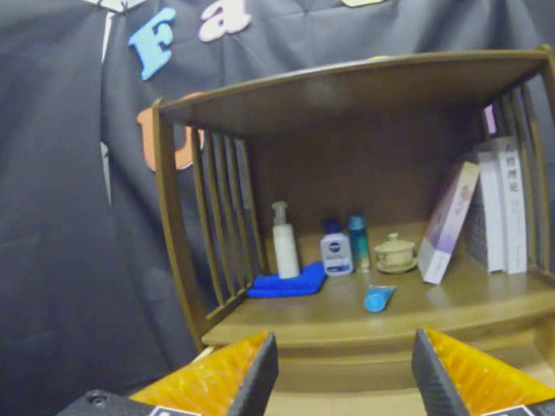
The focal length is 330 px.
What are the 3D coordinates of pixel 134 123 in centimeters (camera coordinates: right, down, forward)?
(-61.2, -38.9, 124.1)

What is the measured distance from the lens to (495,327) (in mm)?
320

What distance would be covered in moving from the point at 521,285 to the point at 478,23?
3.635 ft

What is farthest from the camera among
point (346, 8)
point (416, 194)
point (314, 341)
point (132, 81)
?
point (132, 81)

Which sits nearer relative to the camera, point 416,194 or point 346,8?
point 416,194

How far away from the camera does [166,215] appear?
457 mm

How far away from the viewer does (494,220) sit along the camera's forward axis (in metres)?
0.471

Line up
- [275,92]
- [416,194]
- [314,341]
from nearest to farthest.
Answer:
[314,341] < [275,92] < [416,194]

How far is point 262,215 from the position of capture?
76.0cm

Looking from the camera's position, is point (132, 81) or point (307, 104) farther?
point (132, 81)

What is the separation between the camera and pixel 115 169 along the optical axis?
4.140ft

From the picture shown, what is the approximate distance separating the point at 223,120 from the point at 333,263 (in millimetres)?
393

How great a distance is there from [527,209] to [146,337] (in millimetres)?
1416

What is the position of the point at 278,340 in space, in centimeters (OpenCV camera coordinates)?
(-0.6, 20.3, 41.4)

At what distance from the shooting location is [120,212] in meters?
1.245

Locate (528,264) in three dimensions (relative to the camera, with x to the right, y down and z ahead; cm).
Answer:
(41.5, 11.4, 43.3)

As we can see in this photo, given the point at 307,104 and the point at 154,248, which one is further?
the point at 154,248

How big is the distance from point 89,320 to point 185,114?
103.1cm

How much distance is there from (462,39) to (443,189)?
0.796 m

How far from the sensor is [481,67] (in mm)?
348

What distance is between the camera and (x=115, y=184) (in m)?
1.255

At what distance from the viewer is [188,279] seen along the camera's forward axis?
468mm

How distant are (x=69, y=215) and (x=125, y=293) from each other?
1.368 ft
